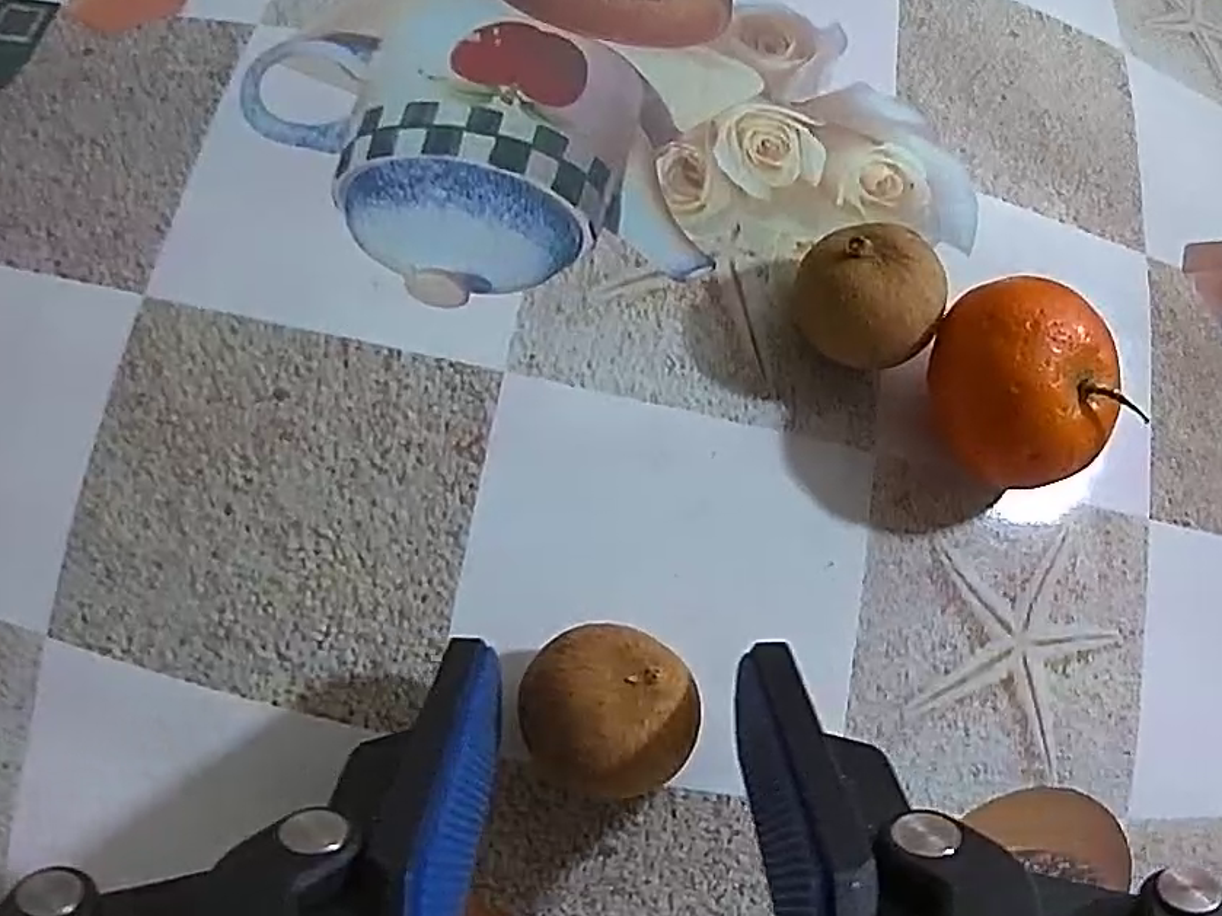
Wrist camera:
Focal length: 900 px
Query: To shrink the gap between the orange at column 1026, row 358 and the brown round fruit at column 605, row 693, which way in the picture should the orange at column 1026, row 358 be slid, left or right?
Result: Left.
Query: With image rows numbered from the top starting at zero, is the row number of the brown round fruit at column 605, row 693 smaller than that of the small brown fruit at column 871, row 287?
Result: No.
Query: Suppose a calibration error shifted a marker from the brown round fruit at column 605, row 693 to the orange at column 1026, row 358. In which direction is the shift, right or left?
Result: Right.
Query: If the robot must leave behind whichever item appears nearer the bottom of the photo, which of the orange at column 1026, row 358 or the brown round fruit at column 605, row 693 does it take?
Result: The orange.
